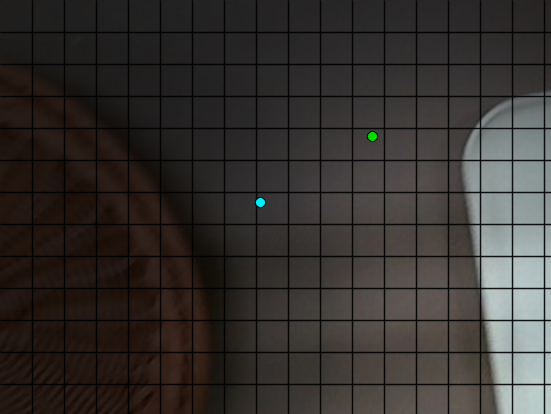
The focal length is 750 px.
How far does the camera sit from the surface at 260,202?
around 0.424 m

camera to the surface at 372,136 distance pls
around 0.414 m

